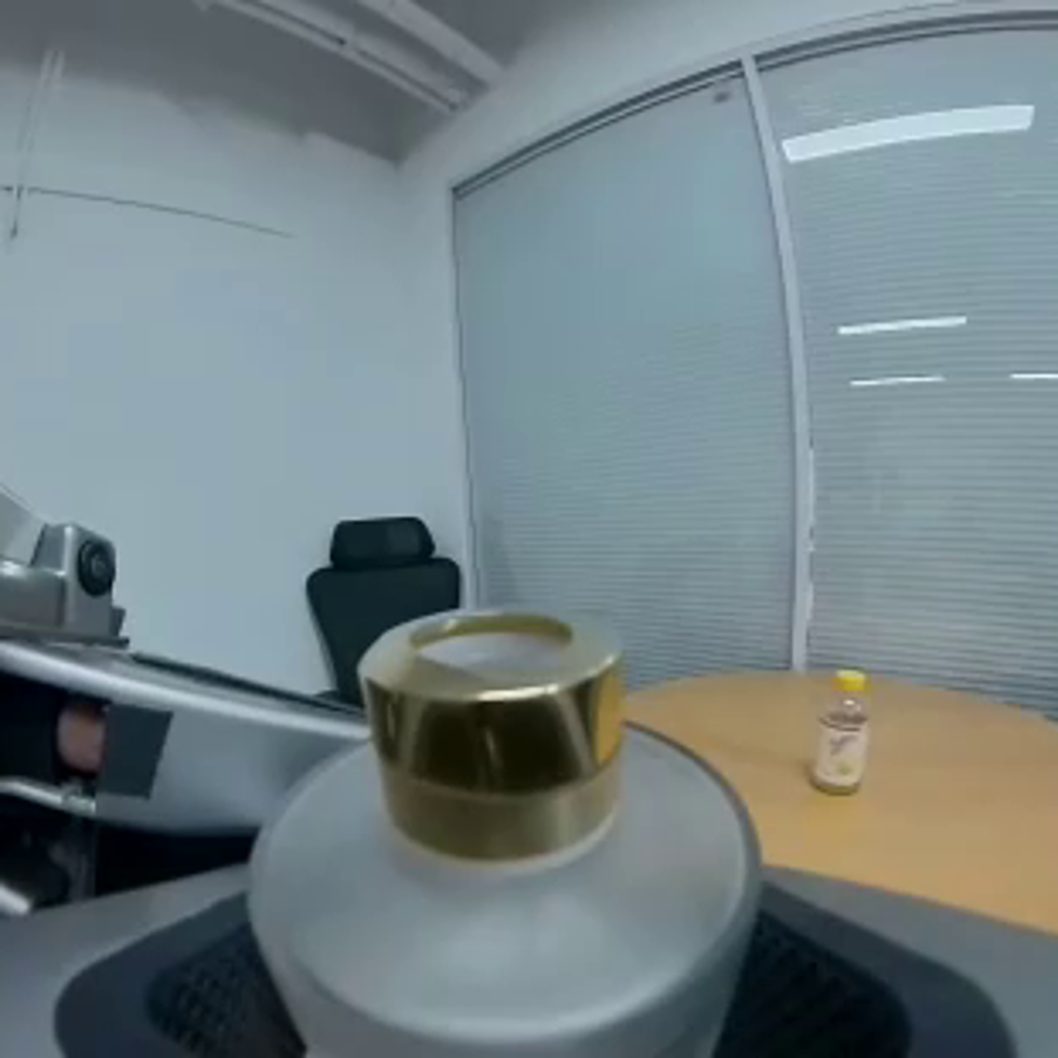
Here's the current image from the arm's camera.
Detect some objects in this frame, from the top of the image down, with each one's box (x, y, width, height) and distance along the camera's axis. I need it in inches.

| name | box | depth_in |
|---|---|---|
| black office chair | [306, 517, 157, 187] | 67.2 |
| small yellow-capped bottle | [810, 670, 57, 123] | 24.0 |

